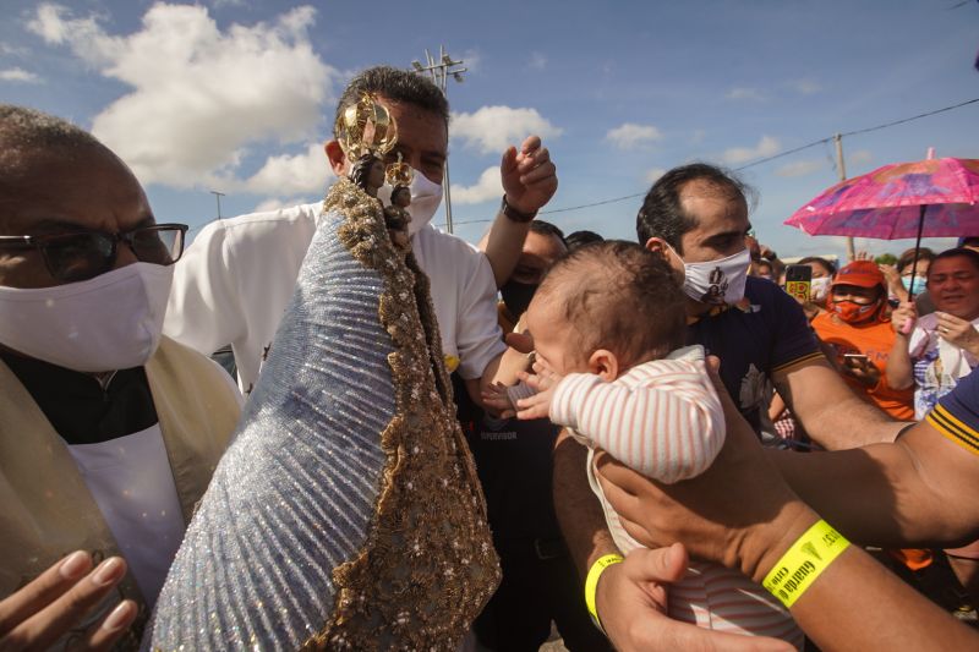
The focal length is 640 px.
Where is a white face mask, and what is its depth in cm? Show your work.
Location: (717, 279)
Opposite edges: (683, 285), (747, 273)
Apparent span = √((747 - 683)² + (285 - 273)²) = 65 px
Real span ≈ 11.0 cm
Depth = focal length × real span / apparent span = 640 × 11.0 / 65 = 108.3 cm
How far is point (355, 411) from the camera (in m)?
0.448
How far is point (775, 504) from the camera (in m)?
0.582
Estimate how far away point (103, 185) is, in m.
0.569
